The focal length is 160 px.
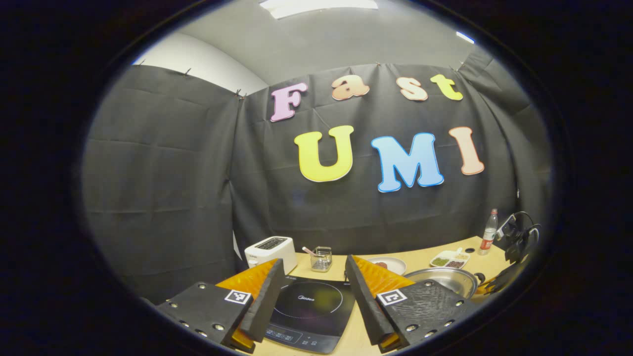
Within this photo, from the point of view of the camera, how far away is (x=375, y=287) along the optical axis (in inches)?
3.30

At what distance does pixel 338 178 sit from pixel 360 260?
70.0 centimetres

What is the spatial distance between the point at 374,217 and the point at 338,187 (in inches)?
10.31

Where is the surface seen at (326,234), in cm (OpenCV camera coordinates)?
(5.3, 32.7, 83.3)

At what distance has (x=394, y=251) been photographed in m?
0.702

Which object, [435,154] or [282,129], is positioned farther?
[282,129]

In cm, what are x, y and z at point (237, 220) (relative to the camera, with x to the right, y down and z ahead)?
(-53.2, 29.3, 93.6)

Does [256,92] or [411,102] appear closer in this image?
[411,102]

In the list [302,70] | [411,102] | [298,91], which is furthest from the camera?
[302,70]

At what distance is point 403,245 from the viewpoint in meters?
0.688

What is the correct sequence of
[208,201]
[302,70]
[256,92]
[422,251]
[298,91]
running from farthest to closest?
[302,70]
[256,92]
[298,91]
[208,201]
[422,251]

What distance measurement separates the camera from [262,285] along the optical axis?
0.297ft

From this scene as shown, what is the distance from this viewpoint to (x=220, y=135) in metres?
0.963

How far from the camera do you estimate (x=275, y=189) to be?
3.037ft

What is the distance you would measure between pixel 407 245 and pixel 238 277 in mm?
852

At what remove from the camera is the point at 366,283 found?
9.2 cm

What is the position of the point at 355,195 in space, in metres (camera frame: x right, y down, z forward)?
(0.199, 0.075, 0.795)

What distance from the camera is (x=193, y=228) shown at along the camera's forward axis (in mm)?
666

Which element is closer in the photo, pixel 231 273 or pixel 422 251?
pixel 422 251

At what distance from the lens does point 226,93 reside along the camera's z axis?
1.050 m

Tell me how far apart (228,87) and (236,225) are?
1756mm

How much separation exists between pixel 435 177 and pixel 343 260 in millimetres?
669

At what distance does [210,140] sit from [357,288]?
1.182 meters
